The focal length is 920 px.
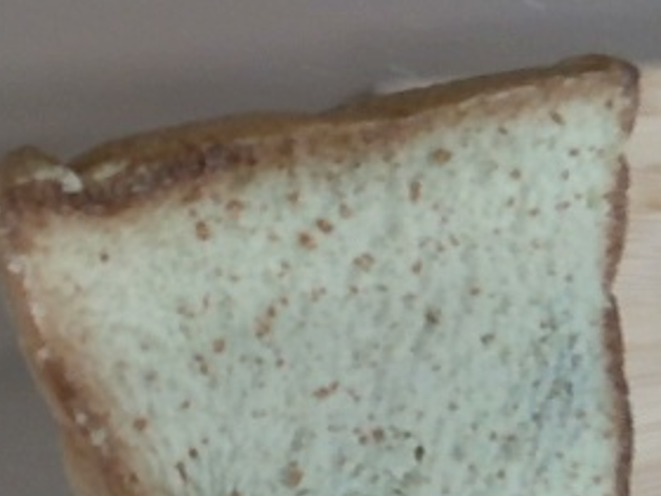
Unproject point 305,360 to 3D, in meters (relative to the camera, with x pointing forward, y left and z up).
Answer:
(0.158, 0.005, -0.019)

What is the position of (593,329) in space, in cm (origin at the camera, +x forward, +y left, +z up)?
(19.0, -5.3, -1.7)

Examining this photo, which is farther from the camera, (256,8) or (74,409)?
(256,8)

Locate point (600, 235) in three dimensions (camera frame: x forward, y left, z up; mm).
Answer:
(191, -54, 3)

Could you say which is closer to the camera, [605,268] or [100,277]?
[100,277]

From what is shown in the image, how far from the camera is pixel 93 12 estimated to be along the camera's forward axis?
0.27 meters

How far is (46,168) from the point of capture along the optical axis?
0.451 ft

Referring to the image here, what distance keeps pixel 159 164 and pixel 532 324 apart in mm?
82

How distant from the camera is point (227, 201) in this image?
0.494 feet

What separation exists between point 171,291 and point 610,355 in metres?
0.10

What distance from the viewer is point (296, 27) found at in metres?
0.30

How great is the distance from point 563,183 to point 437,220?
3.0 centimetres

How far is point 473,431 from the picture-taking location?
17.7 centimetres

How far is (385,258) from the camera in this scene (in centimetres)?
16.6

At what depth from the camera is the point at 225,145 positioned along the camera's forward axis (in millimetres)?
150

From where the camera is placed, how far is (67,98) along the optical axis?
10.90 inches

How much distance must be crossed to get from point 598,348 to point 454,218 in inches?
1.76

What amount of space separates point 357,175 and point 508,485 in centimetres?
6.9

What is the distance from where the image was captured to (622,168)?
0.632 ft

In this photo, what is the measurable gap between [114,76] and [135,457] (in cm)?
16.6

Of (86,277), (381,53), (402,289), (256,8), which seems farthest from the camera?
(381,53)

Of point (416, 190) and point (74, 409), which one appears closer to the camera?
point (74, 409)

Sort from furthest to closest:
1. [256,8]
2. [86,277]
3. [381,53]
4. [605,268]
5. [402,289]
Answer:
[381,53] → [256,8] → [605,268] → [402,289] → [86,277]
